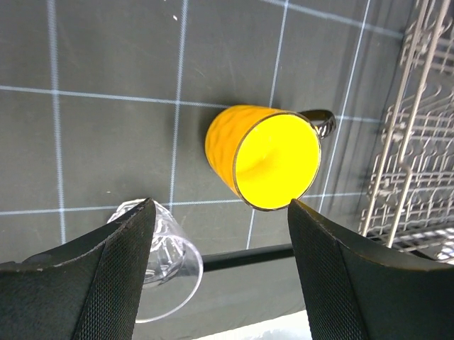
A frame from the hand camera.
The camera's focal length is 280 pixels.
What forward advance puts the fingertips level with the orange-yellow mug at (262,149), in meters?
Roughly 0.14 meters
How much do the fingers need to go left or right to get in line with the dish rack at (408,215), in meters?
Right: 0.31 meters
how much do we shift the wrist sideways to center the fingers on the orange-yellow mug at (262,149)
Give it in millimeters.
Right: 44 millimeters
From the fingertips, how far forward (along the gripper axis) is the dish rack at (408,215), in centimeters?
Roughly 15 centimeters
